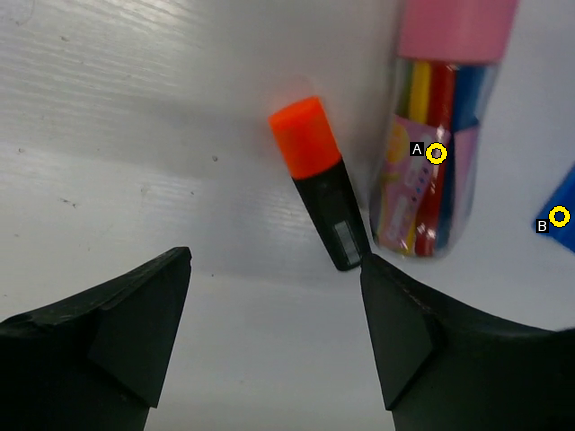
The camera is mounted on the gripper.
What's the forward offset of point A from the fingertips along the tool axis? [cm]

3.7 cm

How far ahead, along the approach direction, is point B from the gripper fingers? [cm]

6.3 cm

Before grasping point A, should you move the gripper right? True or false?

true

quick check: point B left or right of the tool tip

right

